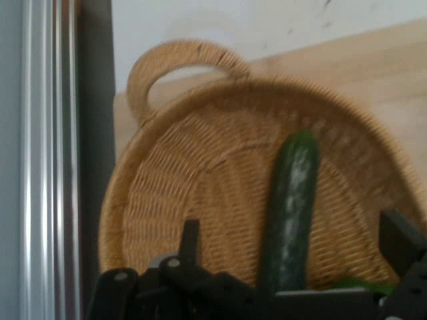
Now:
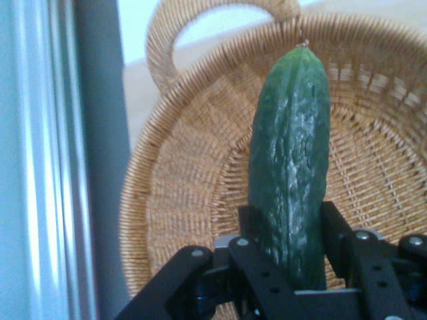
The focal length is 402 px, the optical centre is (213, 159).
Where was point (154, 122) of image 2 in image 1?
[132, 148]
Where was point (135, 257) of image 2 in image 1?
[111, 257]
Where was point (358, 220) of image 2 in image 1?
hidden
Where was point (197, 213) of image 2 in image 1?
[168, 222]
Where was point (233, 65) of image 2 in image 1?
[200, 105]
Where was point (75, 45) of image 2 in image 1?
[74, 69]
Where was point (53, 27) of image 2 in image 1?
[56, 53]
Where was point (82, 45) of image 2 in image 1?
[80, 69]
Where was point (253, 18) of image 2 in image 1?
hidden
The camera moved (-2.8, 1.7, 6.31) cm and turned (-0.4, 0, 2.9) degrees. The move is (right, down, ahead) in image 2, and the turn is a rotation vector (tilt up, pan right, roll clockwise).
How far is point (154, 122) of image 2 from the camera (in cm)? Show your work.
In image 1: (132, 148)
Lens distortion: small
Corrected for the turn = (132, 148) rotated by (0.4, 0, -2.9) degrees = (131, 149)
Shift in y = 149 − 122 = 27 px
Pixels from centre = 149 − 159 = -10 px
Depth = (focal length × move down − pixels from centre × move ahead) ÷ shift = (402 × 1.7 − (-10) × 6.31) ÷ 27 = (683.4 − (-63.1)) ÷ 27 = 746.5 ÷ 27 = 27.6 cm
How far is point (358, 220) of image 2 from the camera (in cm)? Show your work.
In image 1: hidden, so can't triangulate
Estimated depth ≈ 29.8 cm
